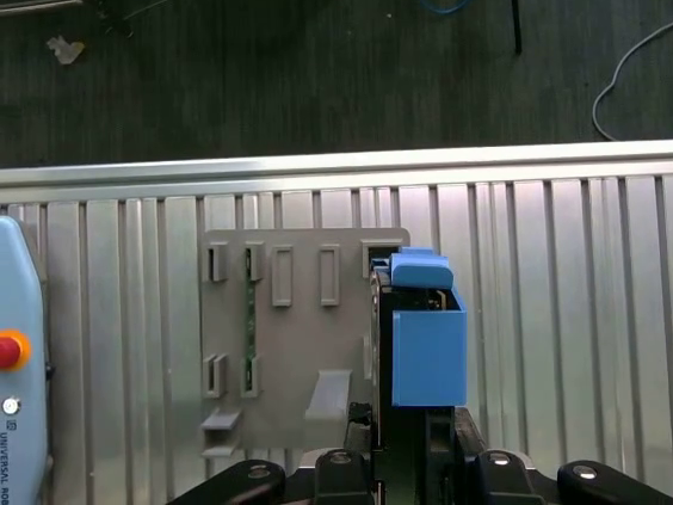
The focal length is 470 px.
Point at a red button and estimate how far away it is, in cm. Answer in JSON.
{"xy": [8, 344], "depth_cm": 41.4}
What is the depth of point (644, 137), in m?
1.333
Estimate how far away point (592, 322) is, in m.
0.485
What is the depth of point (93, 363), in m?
0.469
